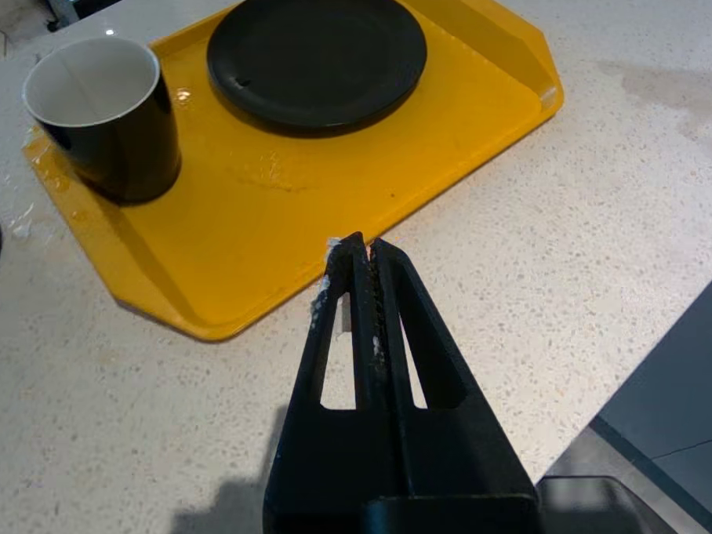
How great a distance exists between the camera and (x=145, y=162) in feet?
1.18

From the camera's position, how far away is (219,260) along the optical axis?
374mm

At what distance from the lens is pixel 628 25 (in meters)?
0.54

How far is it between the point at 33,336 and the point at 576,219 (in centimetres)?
41.1

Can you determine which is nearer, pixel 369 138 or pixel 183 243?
pixel 183 243

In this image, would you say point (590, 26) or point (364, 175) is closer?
point (364, 175)

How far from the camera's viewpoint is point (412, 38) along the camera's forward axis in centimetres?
48.6

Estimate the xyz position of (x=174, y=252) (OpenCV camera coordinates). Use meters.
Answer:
(-0.137, -0.012, 0.376)

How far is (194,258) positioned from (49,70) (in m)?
0.16

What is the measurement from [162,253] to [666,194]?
0.40 m

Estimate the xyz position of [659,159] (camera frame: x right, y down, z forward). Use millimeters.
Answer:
(253, -90, 444)

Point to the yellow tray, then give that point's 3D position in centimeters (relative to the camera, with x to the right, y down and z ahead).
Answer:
(256, 222), at (-7.8, -3.5, 39.2)

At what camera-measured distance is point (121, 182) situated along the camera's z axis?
36.5cm

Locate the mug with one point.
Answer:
(103, 116)

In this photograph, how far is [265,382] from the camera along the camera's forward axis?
33.2cm

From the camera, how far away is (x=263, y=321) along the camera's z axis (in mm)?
353

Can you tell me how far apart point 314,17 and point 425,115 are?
0.16m

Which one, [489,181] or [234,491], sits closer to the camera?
[234,491]

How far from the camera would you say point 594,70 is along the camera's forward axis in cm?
49.8
